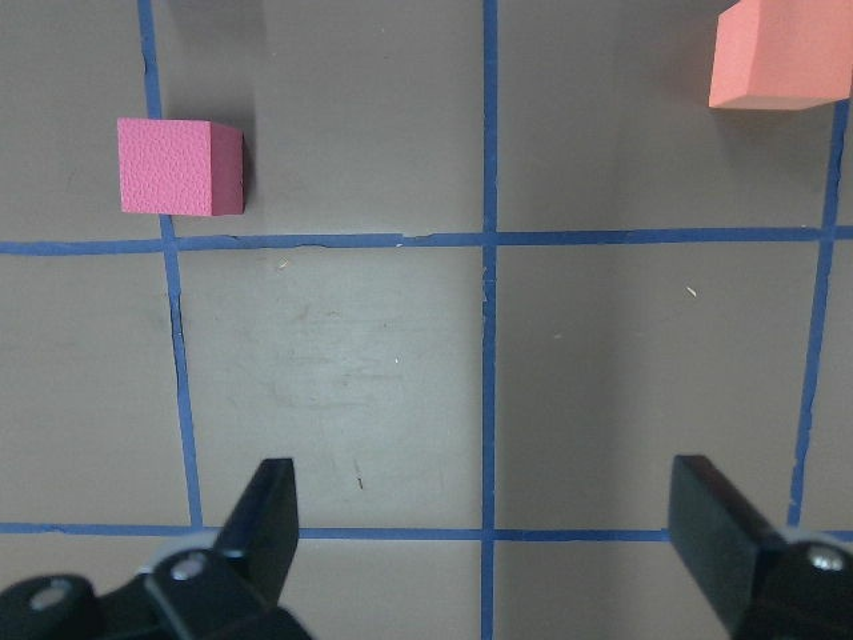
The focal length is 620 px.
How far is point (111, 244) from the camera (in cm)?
46.9
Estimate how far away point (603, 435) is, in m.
0.481
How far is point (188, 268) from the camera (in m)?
0.470
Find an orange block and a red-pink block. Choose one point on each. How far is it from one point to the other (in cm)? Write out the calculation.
Orange block: at (783, 56), depth ~ 36.6 cm
Red-pink block: at (179, 166), depth ~ 39.6 cm
Difference across the image ~ 37.2 cm
Depth difference = 39.6 - 36.6 = 3.0 cm
Total distance = sqrt(difference across the image**2 + depth difference**2) = sqrt(37.2**2 + 3.0**2) = 37.3 cm
